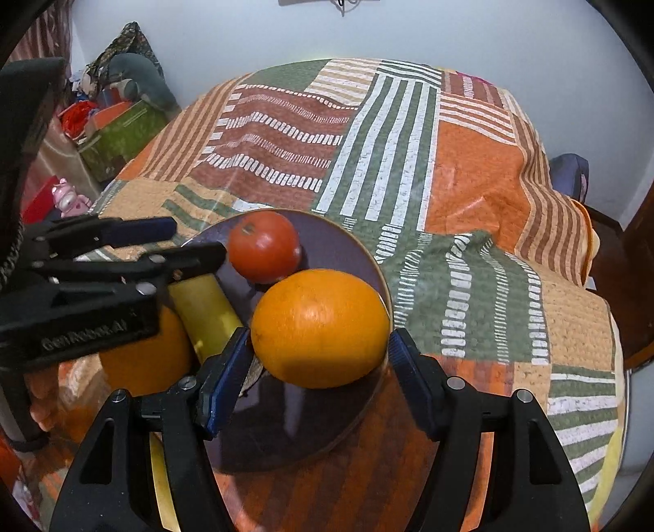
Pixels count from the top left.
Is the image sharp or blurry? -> Mostly sharp
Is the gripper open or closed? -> Open, around the orange
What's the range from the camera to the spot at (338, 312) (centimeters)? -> 9.8 centimetres
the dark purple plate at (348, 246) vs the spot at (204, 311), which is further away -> The dark purple plate
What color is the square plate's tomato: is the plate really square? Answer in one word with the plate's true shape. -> Round
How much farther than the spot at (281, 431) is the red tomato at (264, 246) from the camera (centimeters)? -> 3.2 centimetres
